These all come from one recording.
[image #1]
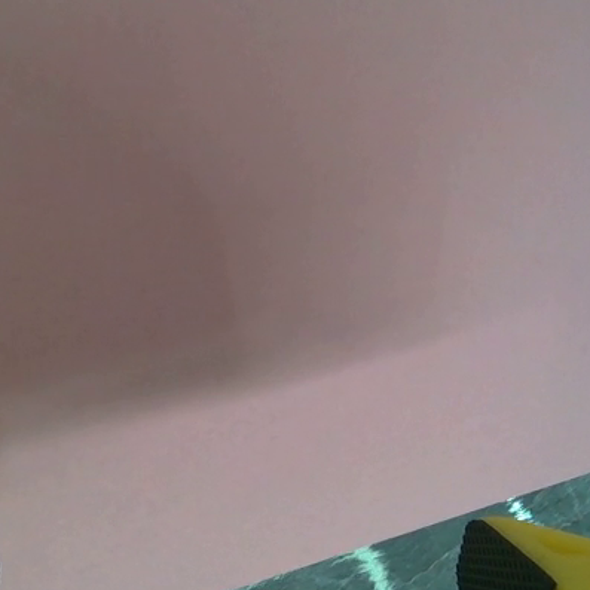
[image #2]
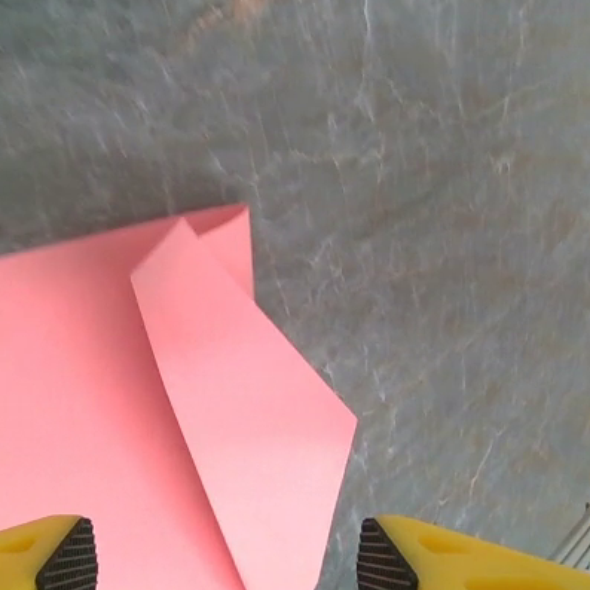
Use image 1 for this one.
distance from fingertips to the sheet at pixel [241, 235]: 52 millimetres.
